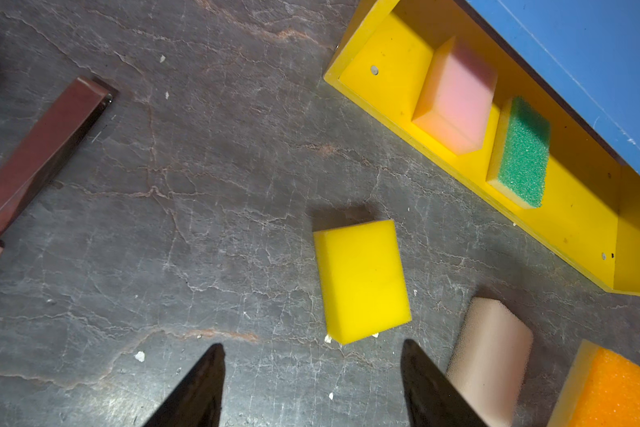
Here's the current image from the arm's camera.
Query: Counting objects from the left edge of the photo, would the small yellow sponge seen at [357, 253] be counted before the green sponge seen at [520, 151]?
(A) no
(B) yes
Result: B
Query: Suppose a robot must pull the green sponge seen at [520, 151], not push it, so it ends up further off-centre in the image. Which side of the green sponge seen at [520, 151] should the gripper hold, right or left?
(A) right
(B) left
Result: A
